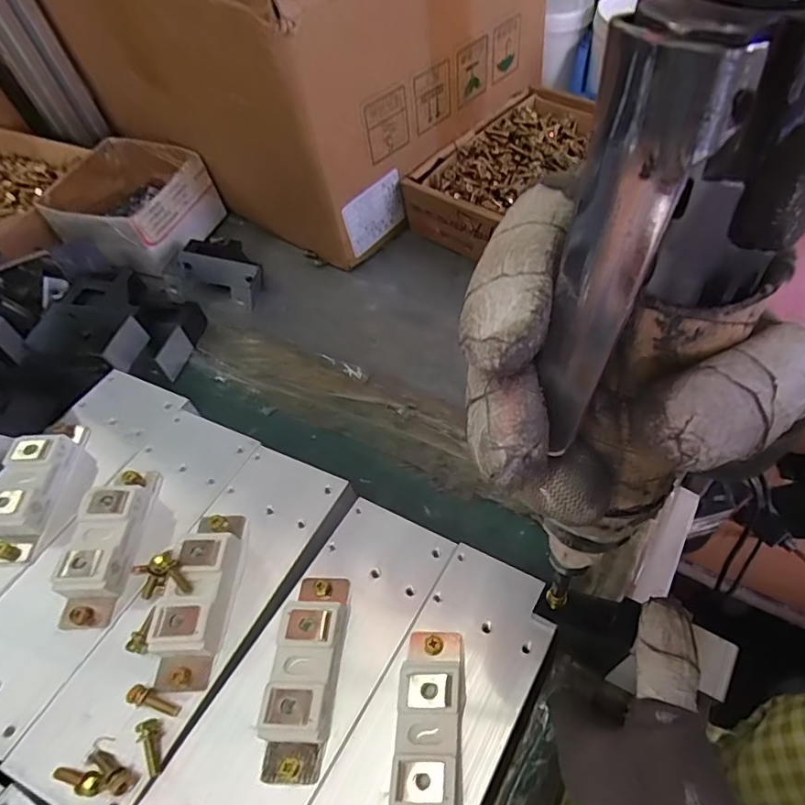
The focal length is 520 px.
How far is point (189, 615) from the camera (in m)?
0.25
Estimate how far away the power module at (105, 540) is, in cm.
27.9
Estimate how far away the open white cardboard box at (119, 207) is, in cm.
48.4
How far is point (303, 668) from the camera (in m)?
0.23
